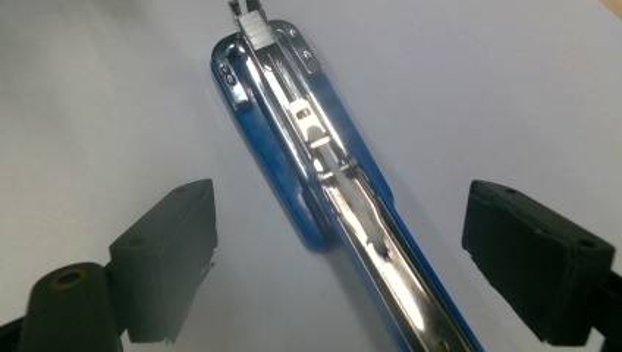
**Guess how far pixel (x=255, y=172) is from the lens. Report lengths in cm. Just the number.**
16.9

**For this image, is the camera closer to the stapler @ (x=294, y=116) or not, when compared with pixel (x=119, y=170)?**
Yep

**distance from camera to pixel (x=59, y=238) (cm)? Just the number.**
15.8

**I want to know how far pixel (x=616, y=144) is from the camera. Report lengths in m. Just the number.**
0.173

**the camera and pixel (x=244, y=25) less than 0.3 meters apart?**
Yep

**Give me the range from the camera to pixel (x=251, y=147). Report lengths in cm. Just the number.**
16.5

